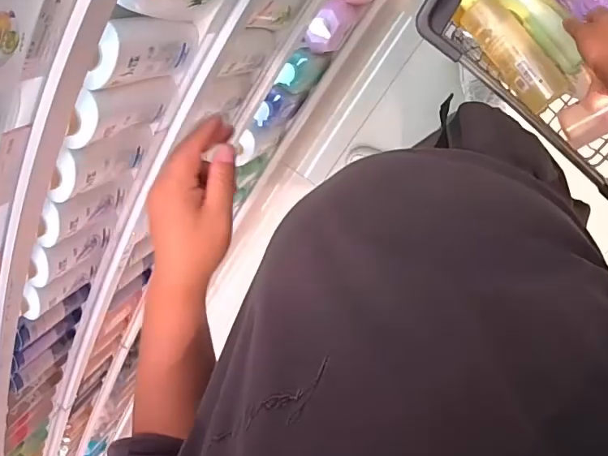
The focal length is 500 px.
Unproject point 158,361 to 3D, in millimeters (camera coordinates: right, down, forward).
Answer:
(-125, 115, 400)

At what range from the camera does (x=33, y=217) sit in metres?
0.461

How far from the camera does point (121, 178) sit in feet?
2.271

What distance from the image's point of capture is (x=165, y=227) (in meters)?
0.395

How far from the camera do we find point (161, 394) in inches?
15.38

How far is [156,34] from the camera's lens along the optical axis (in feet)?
1.786

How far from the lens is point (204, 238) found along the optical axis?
0.389 meters

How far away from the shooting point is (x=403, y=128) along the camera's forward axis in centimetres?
139.4

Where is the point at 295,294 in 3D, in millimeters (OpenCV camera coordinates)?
(-6, 43, 320)

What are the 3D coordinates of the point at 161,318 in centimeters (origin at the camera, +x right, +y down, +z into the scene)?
(-12.1, 7.8, 40.5)

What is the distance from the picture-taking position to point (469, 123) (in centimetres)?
56.0

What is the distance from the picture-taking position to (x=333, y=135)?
135.8cm
